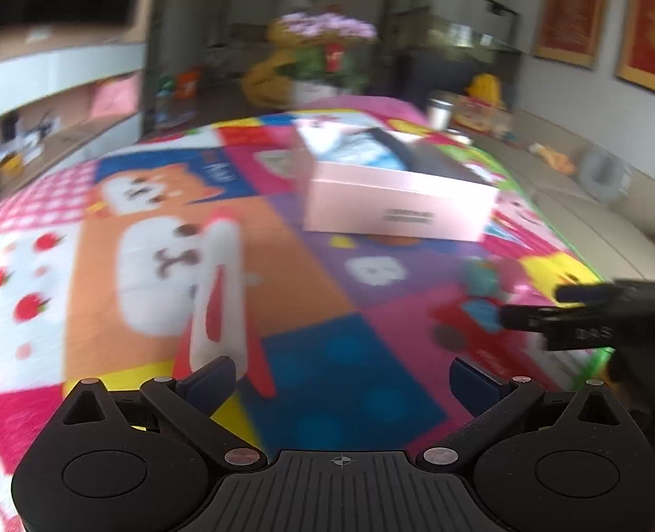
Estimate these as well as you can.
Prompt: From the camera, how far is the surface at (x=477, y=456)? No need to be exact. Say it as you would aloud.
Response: fifty-nine millimetres

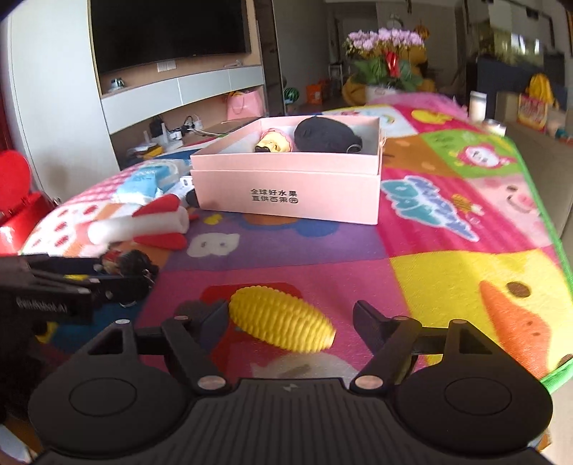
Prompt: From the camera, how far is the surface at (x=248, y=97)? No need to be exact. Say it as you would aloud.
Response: two thousand seventy-nine millimetres

